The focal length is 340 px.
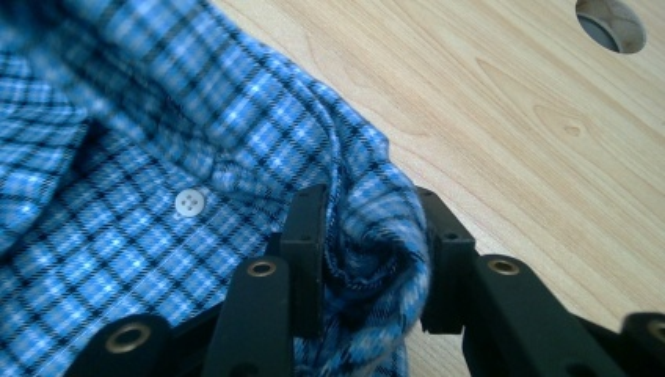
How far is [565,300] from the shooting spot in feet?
0.485

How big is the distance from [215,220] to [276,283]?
5.6 centimetres

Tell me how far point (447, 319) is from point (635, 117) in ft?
0.680

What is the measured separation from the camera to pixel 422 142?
16.3 cm

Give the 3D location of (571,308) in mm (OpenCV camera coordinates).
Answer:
(104, 52, 147)

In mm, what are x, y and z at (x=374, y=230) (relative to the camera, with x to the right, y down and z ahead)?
(10, 10, 82)

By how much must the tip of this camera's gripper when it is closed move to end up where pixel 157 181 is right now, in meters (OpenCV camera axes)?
(-0.068, -0.009, 0.002)

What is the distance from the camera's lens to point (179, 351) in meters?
0.061

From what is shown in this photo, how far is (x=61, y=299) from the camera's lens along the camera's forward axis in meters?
0.113

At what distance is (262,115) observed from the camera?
0.112 metres

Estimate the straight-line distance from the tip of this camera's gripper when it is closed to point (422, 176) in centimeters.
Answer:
5.6

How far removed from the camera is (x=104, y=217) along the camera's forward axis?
12.4cm

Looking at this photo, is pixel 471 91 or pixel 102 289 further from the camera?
pixel 471 91

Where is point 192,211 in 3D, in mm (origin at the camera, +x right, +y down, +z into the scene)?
(-46, 8, 111)

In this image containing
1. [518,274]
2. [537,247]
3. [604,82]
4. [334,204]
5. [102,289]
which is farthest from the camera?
[604,82]

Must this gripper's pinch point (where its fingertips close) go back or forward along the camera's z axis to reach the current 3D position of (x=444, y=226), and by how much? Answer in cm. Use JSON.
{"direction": "back", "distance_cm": 3.3}

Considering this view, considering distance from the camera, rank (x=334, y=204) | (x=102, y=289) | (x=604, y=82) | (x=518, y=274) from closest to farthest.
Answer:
1. (x=518, y=274)
2. (x=334, y=204)
3. (x=102, y=289)
4. (x=604, y=82)

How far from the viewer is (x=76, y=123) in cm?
11.2

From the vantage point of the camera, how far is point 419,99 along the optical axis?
0.172m

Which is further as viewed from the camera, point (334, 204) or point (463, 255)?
point (334, 204)

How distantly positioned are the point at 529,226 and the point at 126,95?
181 millimetres

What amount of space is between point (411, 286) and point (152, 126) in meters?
0.110

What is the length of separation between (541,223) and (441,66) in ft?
0.309

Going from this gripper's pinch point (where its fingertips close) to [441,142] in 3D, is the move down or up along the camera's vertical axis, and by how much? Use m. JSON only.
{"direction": "up", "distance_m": 0.029}

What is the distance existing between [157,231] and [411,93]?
0.131m

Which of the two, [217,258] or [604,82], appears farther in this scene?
[604,82]

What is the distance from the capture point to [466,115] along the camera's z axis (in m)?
0.174
